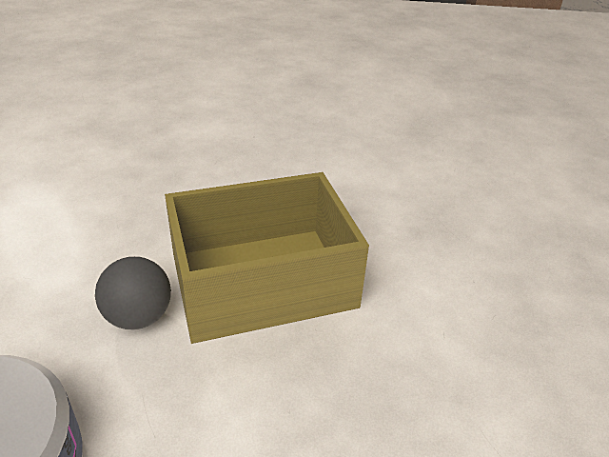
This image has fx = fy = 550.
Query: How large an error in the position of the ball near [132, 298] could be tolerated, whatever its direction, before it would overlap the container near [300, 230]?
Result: 6 mm.
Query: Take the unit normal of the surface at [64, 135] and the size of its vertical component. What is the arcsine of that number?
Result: 90 deg.
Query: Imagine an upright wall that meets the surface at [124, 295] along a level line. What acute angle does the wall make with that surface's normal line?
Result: 50 deg.
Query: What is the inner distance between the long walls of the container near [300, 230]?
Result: 67 mm.
